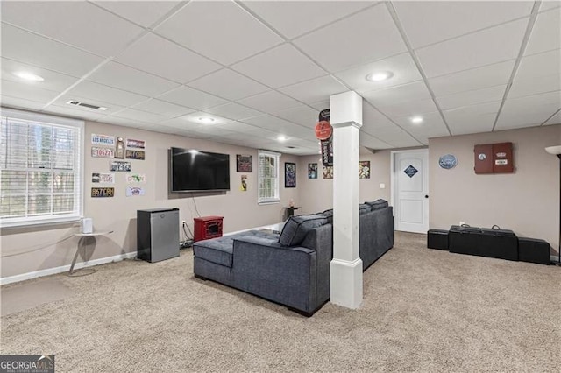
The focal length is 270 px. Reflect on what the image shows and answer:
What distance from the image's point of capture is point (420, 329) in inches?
92.9

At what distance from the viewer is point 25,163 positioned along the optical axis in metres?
3.65

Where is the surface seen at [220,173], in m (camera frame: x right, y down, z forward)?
(-1.36, -0.29, 6.05)

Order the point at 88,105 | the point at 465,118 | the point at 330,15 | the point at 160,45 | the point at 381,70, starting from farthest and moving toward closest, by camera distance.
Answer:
1. the point at 465,118
2. the point at 88,105
3. the point at 381,70
4. the point at 160,45
5. the point at 330,15

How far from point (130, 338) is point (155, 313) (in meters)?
0.45

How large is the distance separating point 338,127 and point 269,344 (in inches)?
85.6

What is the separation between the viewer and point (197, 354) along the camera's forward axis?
2025 mm

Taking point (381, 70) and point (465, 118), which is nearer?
point (381, 70)

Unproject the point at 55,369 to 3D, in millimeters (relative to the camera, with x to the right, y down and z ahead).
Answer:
(-1569, 1275, 1867)

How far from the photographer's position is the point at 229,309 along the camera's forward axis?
274 centimetres

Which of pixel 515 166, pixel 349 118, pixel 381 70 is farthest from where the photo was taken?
pixel 515 166

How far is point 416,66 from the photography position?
7.38 feet

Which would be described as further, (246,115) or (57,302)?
(246,115)

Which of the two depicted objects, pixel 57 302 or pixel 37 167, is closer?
pixel 57 302

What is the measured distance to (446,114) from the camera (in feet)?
12.5

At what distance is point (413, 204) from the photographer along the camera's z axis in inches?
276

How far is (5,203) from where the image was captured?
351 cm

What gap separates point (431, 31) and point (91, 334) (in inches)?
137

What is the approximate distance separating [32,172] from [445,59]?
5073 millimetres

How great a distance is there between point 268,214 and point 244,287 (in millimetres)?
4633

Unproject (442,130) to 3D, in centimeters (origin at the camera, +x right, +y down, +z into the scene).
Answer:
(301, -104, 498)

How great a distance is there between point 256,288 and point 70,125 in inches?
144

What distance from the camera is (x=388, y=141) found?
6.07m
